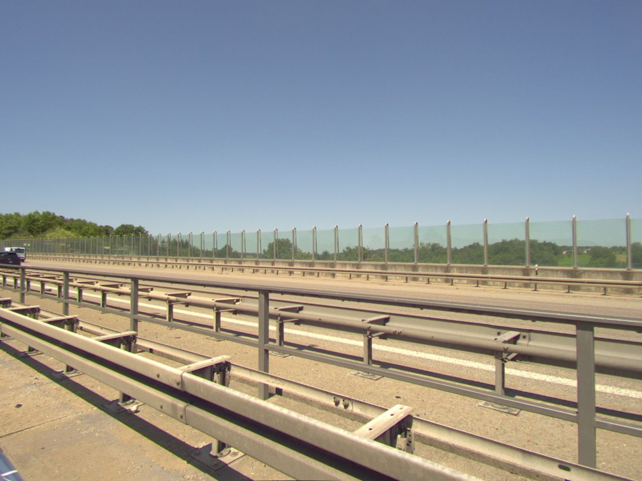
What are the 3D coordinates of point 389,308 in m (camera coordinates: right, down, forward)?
(2.00, 1.95, 12.01)

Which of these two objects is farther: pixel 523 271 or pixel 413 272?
pixel 413 272

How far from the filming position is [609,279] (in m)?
19.0

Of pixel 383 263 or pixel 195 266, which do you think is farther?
pixel 195 266

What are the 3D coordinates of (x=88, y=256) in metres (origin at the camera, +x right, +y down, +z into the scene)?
(-32.76, 2.18, 54.25)

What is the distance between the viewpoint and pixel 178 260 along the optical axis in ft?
132

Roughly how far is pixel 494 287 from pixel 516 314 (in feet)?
35.4

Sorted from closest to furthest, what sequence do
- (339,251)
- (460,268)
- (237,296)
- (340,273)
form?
(237,296) < (460,268) < (340,273) < (339,251)

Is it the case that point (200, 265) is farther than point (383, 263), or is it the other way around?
point (200, 265)

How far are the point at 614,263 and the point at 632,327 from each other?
11425 mm

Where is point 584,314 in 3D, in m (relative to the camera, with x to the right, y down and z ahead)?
(7.48, 2.04, 11.97)

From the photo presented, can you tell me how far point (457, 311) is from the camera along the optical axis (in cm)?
1165

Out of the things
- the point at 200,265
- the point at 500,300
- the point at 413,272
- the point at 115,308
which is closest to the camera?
the point at 115,308

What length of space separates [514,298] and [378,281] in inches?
385

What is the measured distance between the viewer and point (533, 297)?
58.6 feet

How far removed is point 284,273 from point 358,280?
721 centimetres

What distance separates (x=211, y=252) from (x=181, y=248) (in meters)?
5.22

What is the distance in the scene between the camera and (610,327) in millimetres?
9588

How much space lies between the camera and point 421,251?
80.8 feet

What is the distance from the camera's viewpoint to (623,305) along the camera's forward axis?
50.3ft

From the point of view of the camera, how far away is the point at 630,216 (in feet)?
61.3

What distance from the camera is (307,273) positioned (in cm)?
2822

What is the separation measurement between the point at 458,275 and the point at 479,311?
1026 centimetres
